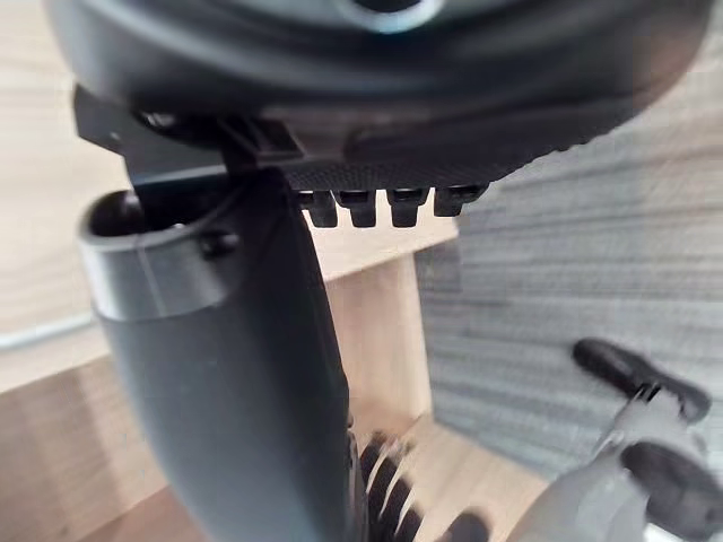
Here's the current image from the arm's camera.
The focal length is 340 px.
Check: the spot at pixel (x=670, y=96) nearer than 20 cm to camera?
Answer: No.
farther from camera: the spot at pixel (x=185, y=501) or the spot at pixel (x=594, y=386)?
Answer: My answer is the spot at pixel (x=594, y=386).
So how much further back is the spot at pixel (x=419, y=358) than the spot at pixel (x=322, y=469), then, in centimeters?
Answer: Estimated 75.2 cm.
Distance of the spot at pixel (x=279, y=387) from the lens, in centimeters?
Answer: 5.5 cm or so.
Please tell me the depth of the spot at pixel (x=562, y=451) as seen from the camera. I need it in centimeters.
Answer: About 67.8 cm.
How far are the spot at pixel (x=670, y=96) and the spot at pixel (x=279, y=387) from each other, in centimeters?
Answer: Roughly 63.5 cm in a straight line.
